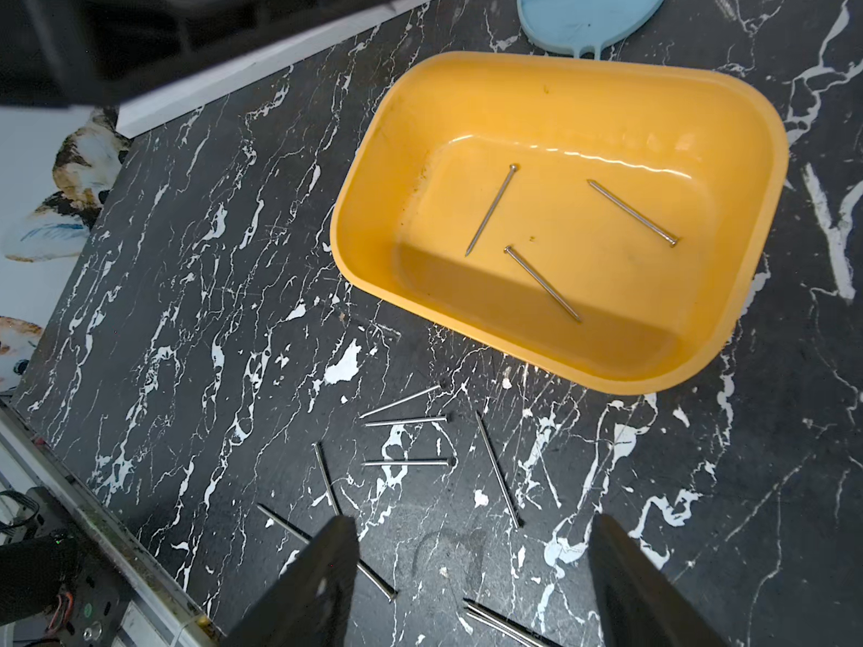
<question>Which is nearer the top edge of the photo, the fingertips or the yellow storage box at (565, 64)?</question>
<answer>The yellow storage box at (565, 64) is nearer the top of the photo than the fingertips.</answer>
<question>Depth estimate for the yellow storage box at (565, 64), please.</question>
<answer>From the viewpoint of this photo, the yellow storage box is 220 millimetres away.</answer>
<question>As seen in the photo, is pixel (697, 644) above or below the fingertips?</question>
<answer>Pixel (697, 644) appears below the fingertips in the photo.</answer>
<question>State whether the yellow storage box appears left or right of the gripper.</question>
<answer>For alignment with the yellow storage box, the direction of travel is right.</answer>
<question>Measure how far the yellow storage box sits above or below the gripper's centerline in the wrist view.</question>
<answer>The up/down offset of the yellow storage box from the tool axis, in the tool frame, is 119 millimetres up.</answer>
